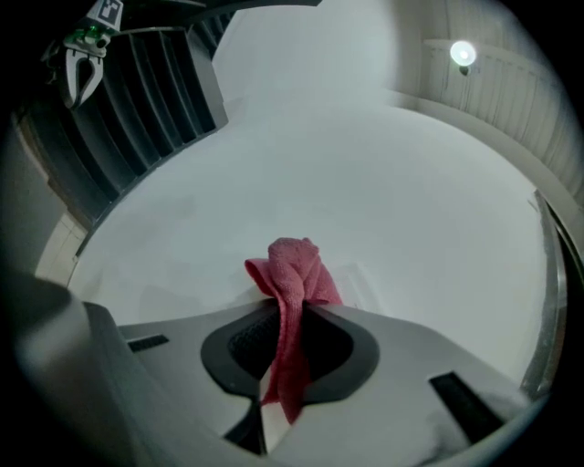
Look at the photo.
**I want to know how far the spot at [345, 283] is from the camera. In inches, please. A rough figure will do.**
4 inches

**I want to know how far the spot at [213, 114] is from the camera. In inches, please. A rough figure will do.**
42 inches

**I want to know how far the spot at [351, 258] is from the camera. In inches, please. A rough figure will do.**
5 inches

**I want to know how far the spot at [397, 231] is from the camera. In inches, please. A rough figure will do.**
5 inches

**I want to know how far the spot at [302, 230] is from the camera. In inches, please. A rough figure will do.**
6 inches

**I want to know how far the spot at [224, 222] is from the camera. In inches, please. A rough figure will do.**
8 inches

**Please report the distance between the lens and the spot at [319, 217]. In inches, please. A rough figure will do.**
7 inches

